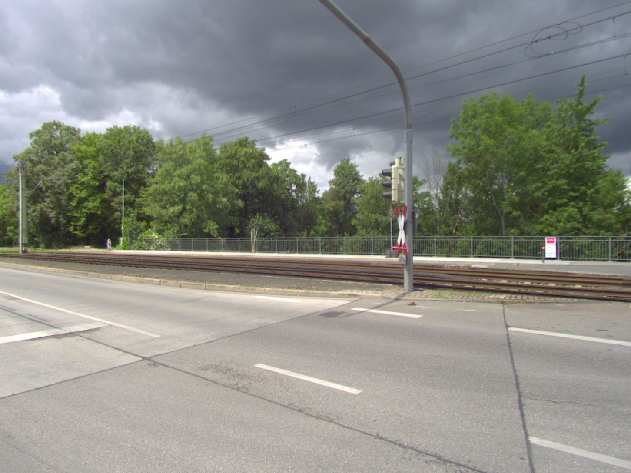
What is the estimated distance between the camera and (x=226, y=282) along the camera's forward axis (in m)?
13.1

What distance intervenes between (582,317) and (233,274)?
35.5 ft

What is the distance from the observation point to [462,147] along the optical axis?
88.5 ft

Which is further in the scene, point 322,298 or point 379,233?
point 379,233

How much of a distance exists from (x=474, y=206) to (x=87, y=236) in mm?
52313

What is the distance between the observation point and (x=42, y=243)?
6160cm

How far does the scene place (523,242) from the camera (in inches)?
1042

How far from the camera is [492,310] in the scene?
8656mm

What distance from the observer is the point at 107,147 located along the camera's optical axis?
56.9 m

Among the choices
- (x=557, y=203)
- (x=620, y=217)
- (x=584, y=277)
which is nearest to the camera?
(x=584, y=277)

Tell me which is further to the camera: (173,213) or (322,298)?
(173,213)

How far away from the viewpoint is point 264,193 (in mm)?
57187

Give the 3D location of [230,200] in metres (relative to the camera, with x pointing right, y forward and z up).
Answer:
(-9.63, 48.54, 4.03)

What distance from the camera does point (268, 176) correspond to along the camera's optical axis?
5411cm

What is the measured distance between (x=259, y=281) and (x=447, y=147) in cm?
1953

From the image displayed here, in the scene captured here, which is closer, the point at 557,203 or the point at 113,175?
the point at 557,203

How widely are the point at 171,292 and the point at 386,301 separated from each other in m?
6.27

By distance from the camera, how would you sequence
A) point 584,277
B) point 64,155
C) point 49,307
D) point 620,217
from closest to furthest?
point 49,307
point 584,277
point 620,217
point 64,155

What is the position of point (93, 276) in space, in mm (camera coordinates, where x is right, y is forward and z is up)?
(-9065, 17013, -1572)

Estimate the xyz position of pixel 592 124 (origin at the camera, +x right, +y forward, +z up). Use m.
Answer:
(15.77, 26.28, 6.23)

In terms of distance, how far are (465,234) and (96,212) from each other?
161 feet

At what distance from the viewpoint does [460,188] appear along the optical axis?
31.1 metres

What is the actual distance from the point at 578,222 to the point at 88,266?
2636cm
